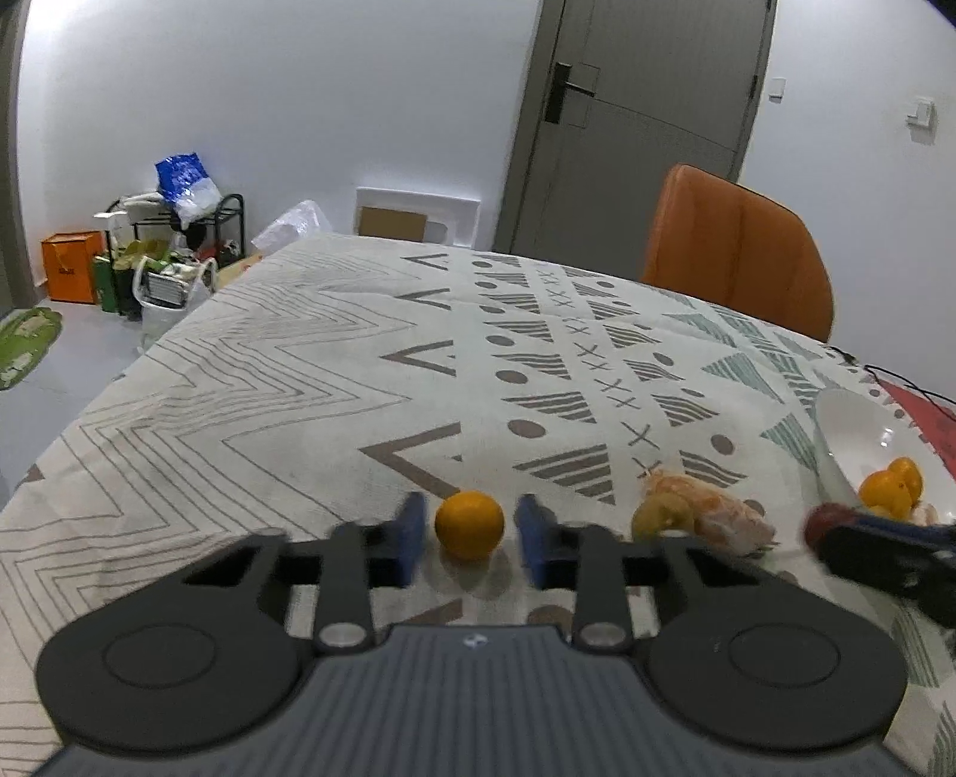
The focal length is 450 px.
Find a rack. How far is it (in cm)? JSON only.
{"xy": [173, 239], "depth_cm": 137.4}
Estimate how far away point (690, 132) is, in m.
1.304
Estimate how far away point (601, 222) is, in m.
1.532
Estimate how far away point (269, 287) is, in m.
0.305
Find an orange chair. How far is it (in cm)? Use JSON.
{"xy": [735, 250], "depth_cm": 68.0}
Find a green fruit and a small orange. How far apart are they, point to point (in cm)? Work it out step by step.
Green fruit: pixel (657, 518), depth: about 16.2 cm
Small orange: pixel (469, 524), depth: about 15.0 cm
Gap in the image plane: about 7.5 cm
Depth gap = 16.2 - 15.0 = 1.2 cm
Distance = sqrt(gap in the image plane^2 + depth gap^2) = sqrt(7.5^2 + 1.2^2) = 7.6 cm
